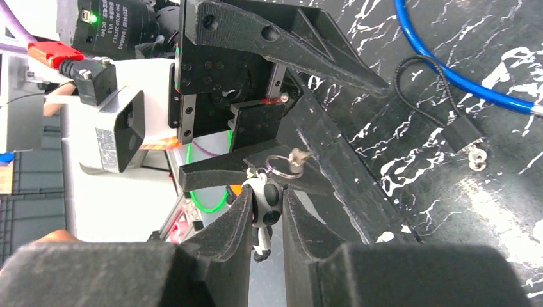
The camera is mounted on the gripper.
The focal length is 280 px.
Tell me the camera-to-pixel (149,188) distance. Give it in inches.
99.4 inches

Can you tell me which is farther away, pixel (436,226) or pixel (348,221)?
pixel (348,221)

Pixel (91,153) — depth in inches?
6.1 inches

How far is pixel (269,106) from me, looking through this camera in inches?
9.0 inches

